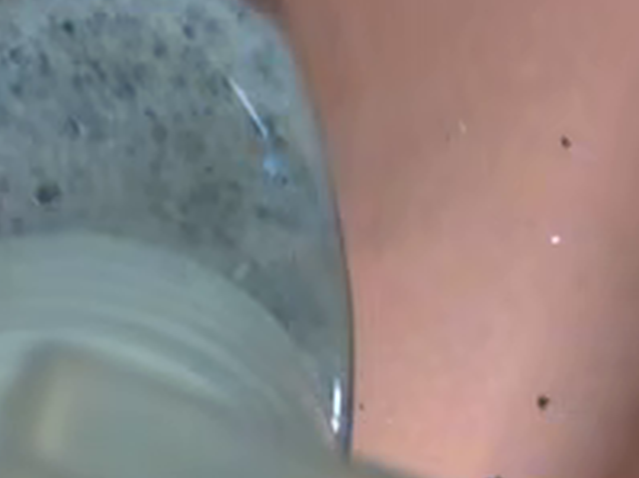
### What is the depth value of the surface at (415,332)?
It's 208 mm away.

### For this image, determine the depth of the surface at (528,431).
Roughly 217 mm from the viewpoint.

### The surface at (460,222) is less than 90 mm from camera, true?
No

### I'd like to know the distance between the surface at (618,283) and the surface at (560,104).
It's about 36 mm.

### what's the real distance the surface at (528,431) to the surface at (460,222)
About 45 mm, straight-line.

### What's the z-distance of the surface at (525,165) from the camera?
Estimated at 198 mm.

### The surface at (525,165) and the surface at (415,332): distance?
That's roughly 37 mm.

### How far does the surface at (560,104) lie from the point of view of this shot?
The depth is 194 mm.

